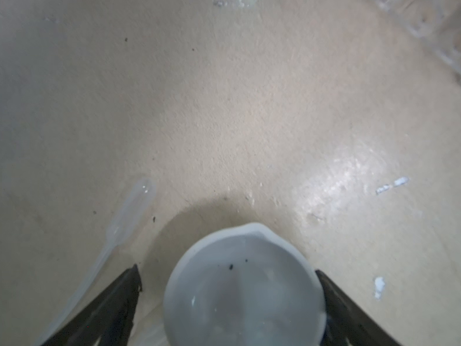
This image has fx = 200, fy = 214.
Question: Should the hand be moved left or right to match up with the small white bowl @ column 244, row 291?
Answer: right

